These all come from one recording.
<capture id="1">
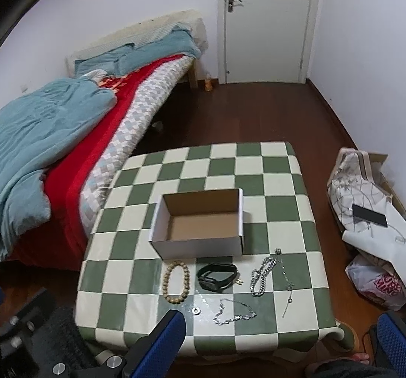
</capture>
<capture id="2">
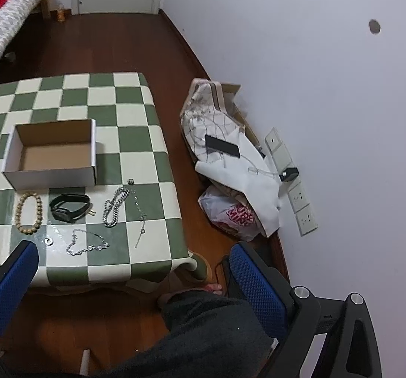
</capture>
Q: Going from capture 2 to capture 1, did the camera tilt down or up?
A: Up.
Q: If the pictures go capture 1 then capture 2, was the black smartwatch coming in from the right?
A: Yes.
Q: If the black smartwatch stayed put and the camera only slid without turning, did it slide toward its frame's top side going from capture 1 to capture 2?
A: No.
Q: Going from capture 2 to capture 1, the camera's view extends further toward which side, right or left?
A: Left.
